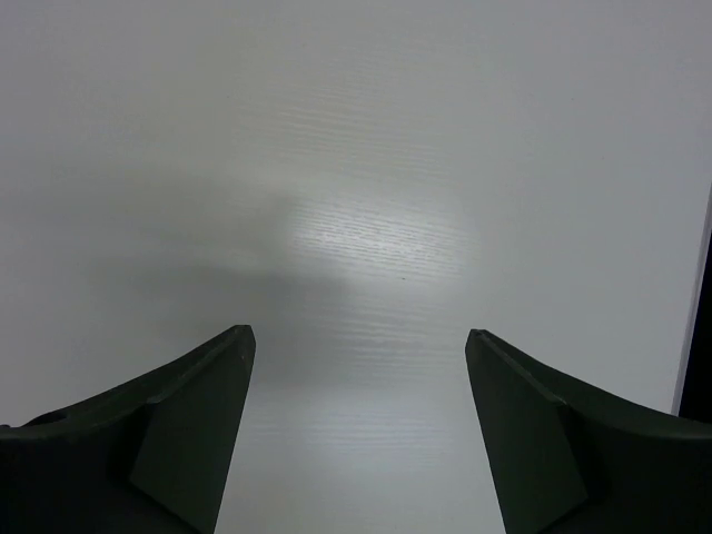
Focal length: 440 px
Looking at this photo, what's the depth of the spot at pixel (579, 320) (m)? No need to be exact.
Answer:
Around 0.32m.
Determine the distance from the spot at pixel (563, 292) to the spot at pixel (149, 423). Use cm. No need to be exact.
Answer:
Around 30cm.
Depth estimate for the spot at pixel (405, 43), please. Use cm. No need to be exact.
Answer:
Around 27cm.
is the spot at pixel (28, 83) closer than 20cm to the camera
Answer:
Nope.
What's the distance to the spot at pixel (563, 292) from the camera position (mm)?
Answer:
Around 312mm.
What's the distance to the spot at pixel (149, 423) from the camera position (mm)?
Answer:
Around 78mm.
